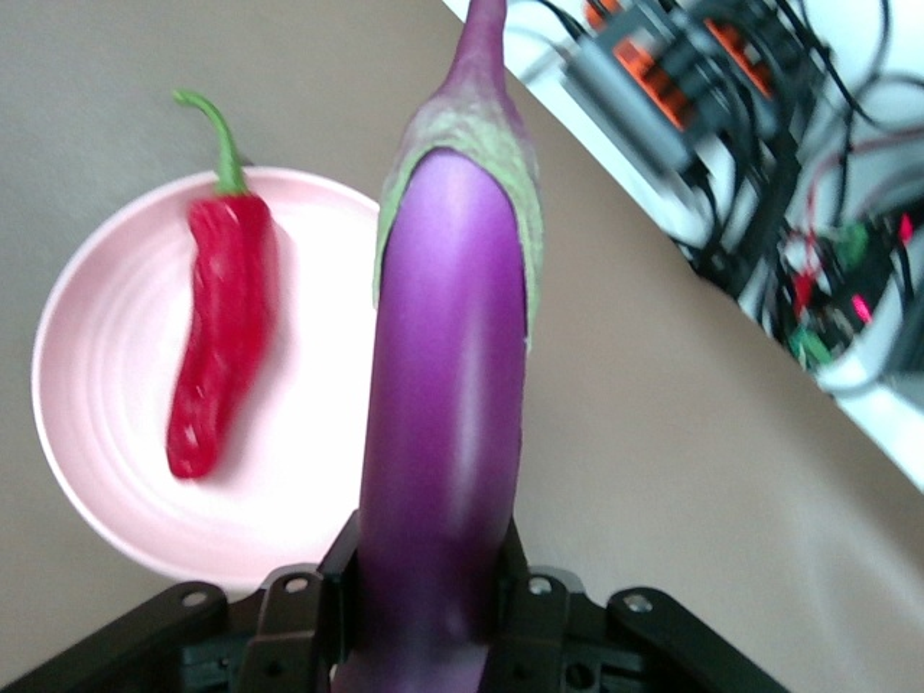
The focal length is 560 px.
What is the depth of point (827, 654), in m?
0.345
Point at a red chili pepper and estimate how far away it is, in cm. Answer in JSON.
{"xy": [220, 337], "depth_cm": 25.1}
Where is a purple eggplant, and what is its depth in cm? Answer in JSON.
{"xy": [449, 433], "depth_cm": 11.6}
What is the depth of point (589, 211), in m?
0.337
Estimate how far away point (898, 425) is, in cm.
37.4
